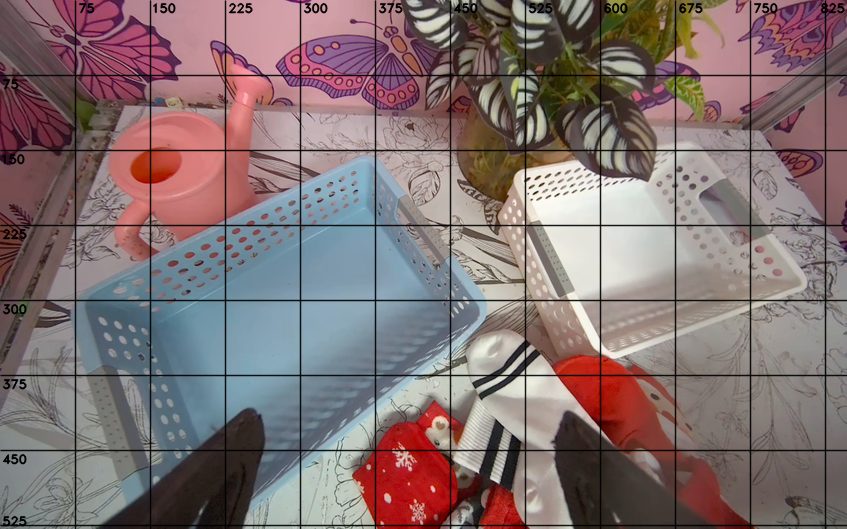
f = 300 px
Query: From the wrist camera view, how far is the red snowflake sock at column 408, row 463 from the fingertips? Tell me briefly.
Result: Around 8.6 inches to the red snowflake sock at column 408, row 463.
